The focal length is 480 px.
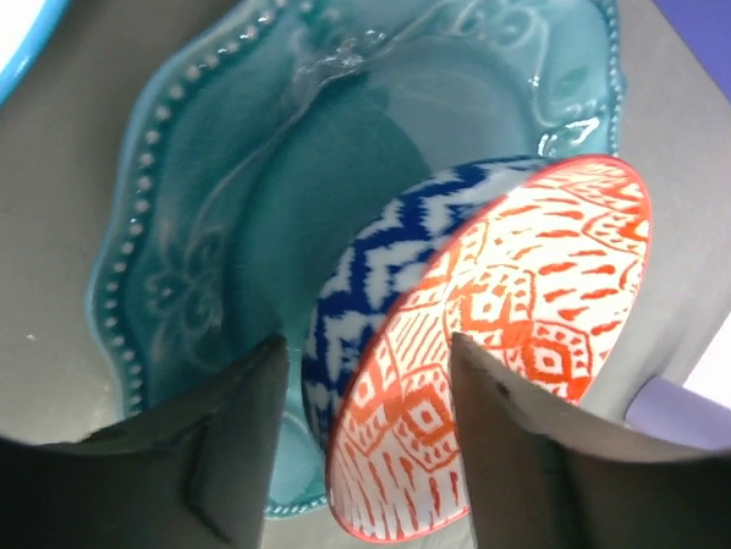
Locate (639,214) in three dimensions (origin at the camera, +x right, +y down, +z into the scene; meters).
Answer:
(0.082, -0.018, 0.143)

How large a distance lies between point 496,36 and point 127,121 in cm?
10.5

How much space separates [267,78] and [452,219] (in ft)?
0.161

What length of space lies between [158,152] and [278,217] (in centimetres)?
4.3

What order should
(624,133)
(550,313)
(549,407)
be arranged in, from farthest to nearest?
1. (624,133)
2. (550,313)
3. (549,407)

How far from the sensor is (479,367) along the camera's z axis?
0.109m

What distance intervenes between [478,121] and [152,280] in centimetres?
11.5

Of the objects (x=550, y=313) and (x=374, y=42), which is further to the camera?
(x=550, y=313)

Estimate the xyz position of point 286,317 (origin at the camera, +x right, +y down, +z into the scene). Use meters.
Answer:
(-0.025, 0.013, 0.149)

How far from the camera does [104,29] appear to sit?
9.6 cm

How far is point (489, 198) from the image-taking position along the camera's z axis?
0.326 feet

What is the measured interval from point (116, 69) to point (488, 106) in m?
0.112

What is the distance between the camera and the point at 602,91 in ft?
0.564

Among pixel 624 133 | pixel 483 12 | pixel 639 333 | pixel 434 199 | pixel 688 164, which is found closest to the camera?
pixel 434 199

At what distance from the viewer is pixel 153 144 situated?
91 millimetres

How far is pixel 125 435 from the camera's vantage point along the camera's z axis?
70mm

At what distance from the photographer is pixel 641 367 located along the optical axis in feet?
1.502

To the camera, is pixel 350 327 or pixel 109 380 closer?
pixel 350 327

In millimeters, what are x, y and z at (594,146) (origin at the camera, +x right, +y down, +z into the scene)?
(90, -51, 189)

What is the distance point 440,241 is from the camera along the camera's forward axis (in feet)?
0.313

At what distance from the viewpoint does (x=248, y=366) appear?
11.2 cm

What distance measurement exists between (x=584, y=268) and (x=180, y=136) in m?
0.136

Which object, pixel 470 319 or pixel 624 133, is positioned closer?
pixel 470 319
